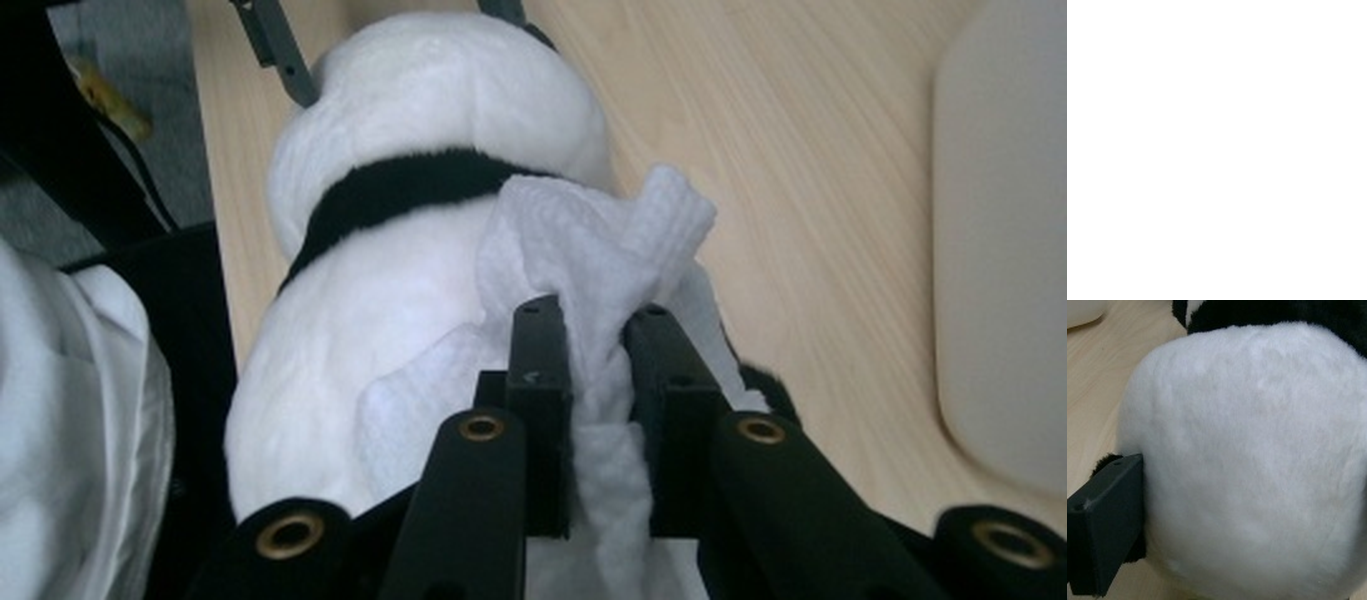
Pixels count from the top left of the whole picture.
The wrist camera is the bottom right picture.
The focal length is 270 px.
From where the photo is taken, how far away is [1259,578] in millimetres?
78

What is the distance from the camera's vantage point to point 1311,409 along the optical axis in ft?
0.249

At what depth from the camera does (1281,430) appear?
0.076m

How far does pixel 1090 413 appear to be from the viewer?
8.30 inches

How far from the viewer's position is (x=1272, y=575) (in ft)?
0.254

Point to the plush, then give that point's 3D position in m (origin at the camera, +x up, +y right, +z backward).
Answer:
[1256,469], at (-0.005, 0.011, -0.076)

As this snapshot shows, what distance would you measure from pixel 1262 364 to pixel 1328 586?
0.231 feet

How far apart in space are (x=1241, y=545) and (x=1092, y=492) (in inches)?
1.64

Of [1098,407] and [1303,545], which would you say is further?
[1098,407]

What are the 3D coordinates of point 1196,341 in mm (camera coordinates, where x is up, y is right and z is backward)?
(35, -7, -88)

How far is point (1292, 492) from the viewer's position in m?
0.076

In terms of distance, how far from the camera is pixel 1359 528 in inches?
3.17

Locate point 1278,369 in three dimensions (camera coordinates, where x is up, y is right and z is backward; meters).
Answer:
(0.023, 0.018, -0.077)

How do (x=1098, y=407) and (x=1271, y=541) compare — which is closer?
(x=1271, y=541)

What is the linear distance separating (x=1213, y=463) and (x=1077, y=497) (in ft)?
0.115

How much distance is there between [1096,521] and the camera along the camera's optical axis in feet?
0.201

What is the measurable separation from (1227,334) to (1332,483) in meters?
0.056
